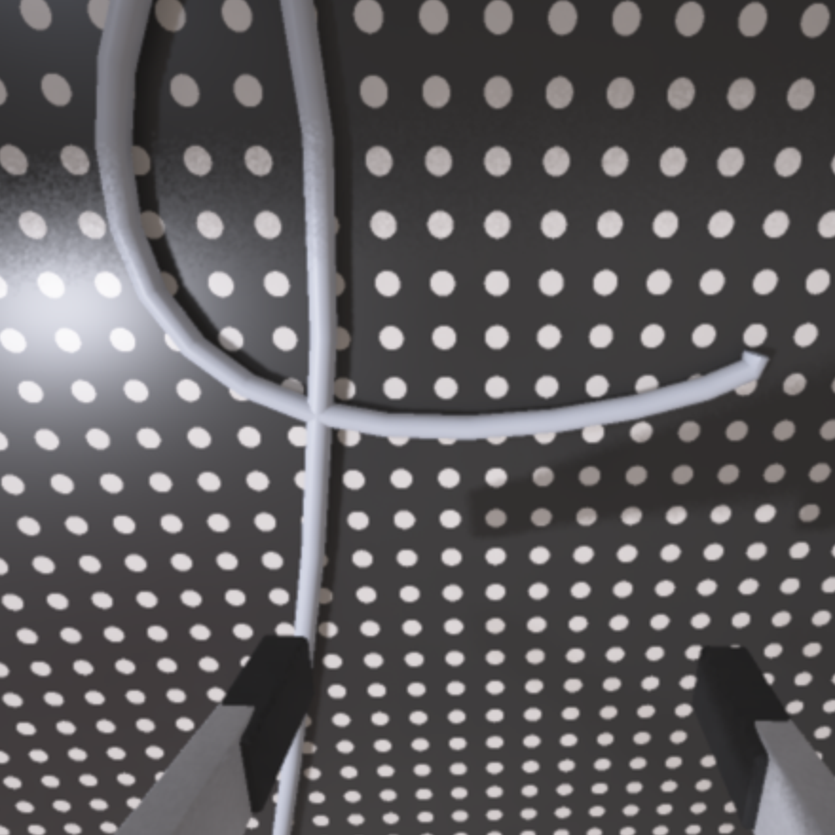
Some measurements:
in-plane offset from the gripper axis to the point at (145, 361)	89 mm to the left, 54 mm up
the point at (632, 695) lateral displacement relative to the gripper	44 mm to the right
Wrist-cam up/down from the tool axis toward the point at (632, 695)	Down
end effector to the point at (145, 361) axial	42 mm
